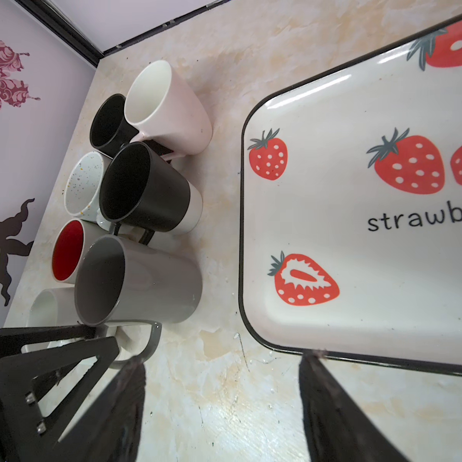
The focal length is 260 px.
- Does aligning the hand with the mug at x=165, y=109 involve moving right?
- no
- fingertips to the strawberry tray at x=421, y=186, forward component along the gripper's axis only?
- around 14.1 centimetres
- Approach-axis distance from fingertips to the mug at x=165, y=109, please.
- around 25.4 centimetres
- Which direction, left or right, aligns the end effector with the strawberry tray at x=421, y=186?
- right
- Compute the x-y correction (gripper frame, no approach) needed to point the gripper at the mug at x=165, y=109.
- 5.8 centimetres left, then 5.9 centimetres up
